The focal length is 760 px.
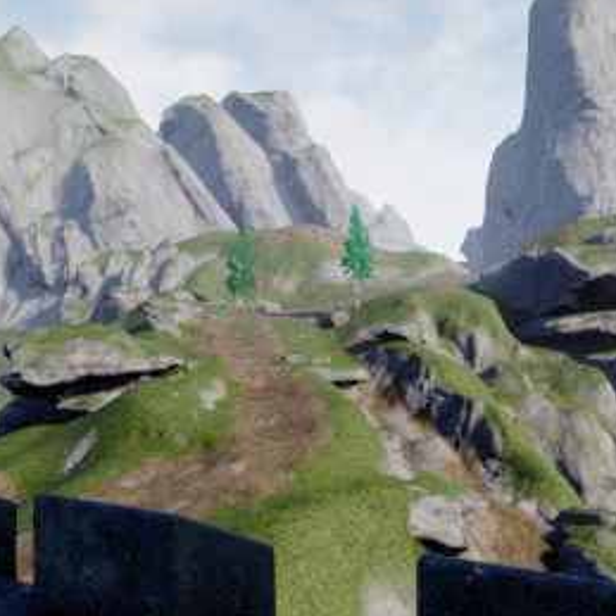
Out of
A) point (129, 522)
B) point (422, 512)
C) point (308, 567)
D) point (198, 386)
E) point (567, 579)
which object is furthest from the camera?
point (198, 386)

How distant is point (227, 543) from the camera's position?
211 inches

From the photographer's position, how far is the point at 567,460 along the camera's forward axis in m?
58.1

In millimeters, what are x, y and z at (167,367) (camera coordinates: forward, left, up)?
(59591, 11061, -4771)

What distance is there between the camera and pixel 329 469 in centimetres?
4152

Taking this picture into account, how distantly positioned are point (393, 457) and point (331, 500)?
40.8 feet

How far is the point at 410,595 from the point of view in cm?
3471

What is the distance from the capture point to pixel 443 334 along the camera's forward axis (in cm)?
7150

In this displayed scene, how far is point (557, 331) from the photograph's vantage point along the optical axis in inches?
2791

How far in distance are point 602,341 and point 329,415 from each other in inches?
1445

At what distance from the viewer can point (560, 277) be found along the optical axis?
71.7 metres

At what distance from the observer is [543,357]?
225ft

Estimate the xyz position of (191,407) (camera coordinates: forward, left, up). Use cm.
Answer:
(5013, 773, -669)

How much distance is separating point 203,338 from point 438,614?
66978 mm

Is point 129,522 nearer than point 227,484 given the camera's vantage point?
Yes

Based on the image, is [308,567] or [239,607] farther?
[308,567]

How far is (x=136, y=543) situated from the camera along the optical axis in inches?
198

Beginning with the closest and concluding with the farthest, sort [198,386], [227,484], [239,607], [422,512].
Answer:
[239,607] < [422,512] < [227,484] < [198,386]

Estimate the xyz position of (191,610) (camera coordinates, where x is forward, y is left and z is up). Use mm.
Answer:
(4989, 773, -2006)

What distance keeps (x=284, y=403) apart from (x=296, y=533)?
19.1m

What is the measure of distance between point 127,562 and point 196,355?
2310 inches

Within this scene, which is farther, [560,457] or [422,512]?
[560,457]

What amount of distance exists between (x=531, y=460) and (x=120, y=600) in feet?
151
